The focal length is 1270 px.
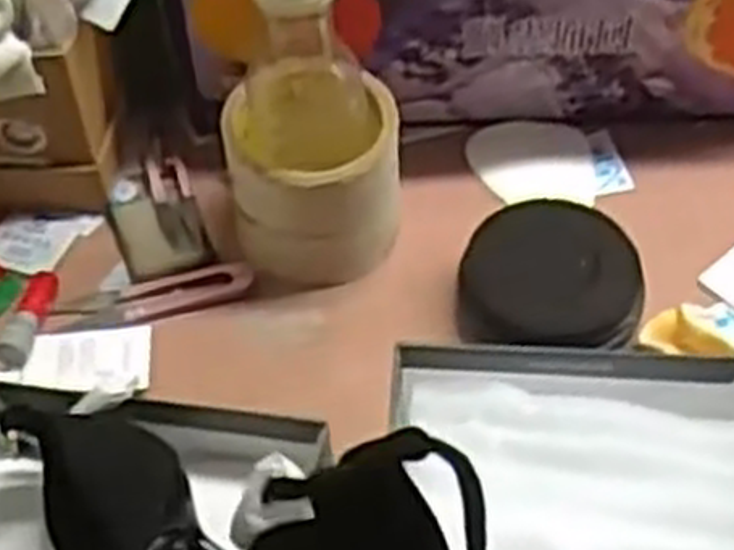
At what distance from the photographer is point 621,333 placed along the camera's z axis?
62.5 cm

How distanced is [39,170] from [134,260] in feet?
0.229

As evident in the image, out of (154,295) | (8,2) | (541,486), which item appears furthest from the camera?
(154,295)

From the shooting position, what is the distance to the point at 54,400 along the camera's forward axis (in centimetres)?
58.6

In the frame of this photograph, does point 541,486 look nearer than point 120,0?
Yes

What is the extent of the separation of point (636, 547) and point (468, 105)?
1.033 feet

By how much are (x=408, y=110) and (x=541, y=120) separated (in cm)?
7.6

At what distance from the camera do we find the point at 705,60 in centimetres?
69.1

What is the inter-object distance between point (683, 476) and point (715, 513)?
0.019 m

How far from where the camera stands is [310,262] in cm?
66.6

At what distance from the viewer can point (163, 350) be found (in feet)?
2.125

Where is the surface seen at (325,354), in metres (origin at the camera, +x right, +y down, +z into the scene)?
(-0.021, 0.040, 0.648)

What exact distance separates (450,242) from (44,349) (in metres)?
0.219

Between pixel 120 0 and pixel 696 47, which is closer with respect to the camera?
pixel 120 0

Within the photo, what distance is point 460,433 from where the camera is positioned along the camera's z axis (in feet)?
1.653

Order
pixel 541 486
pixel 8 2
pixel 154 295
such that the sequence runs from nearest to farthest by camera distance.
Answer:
pixel 541 486, pixel 8 2, pixel 154 295

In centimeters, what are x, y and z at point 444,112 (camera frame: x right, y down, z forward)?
(4.4, -9.3, 72.6)

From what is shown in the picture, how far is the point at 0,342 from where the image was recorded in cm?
64.4

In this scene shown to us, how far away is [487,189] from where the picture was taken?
712 millimetres

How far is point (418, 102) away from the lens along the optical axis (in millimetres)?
717

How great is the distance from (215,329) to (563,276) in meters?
0.181

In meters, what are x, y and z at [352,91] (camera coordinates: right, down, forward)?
(-0.007, -0.088, 0.613)
